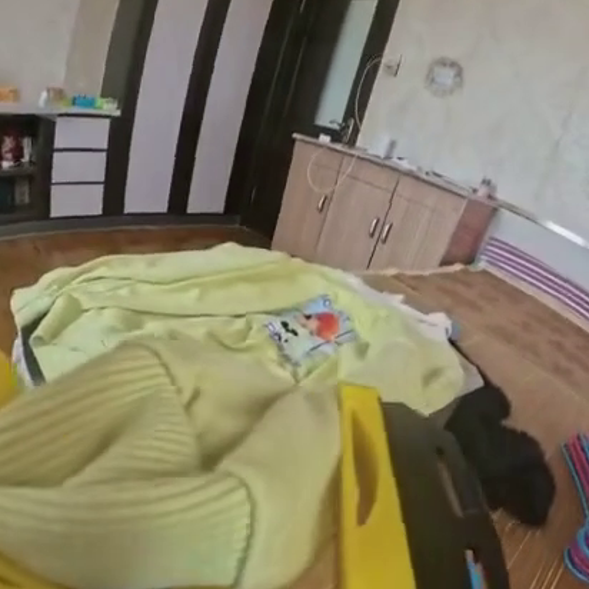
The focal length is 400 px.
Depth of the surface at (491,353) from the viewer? 1.23 m
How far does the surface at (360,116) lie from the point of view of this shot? 3.25 m
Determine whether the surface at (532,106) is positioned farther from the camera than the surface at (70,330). yes
